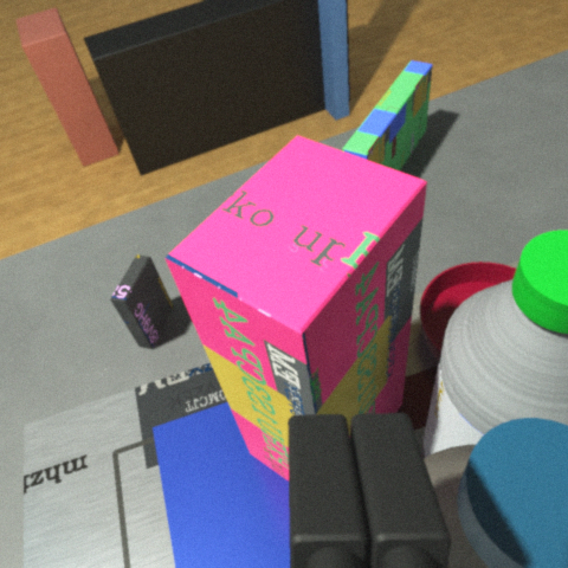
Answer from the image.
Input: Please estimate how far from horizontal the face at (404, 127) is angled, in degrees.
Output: 90°
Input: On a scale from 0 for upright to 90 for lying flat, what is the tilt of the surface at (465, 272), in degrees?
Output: 11°
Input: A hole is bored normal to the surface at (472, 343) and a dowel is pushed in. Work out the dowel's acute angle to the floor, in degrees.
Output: 31°
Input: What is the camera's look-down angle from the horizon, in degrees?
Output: 51°
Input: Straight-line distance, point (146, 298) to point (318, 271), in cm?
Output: 20 cm
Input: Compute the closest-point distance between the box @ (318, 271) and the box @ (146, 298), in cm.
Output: 10 cm
